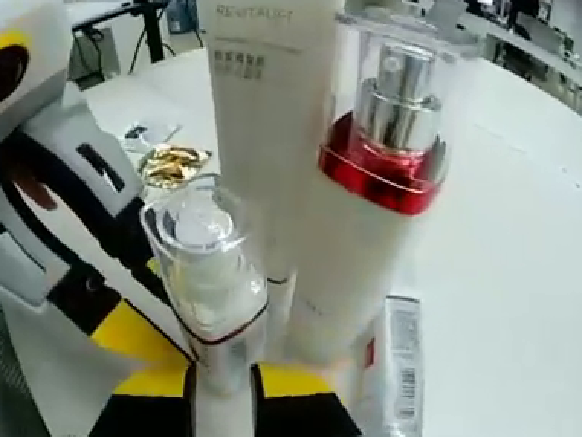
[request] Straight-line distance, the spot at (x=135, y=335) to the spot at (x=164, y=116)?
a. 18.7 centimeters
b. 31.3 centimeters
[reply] b. 31.3 centimeters
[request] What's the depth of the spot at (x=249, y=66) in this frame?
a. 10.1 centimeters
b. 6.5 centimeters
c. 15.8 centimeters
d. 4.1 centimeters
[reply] a. 10.1 centimeters
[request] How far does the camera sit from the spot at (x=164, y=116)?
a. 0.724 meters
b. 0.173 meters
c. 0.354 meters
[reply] c. 0.354 meters
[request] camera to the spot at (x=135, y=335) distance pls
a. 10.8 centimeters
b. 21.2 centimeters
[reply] a. 10.8 centimeters
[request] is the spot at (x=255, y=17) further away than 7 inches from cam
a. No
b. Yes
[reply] a. No
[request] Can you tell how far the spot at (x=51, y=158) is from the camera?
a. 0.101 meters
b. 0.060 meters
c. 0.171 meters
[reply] a. 0.101 meters
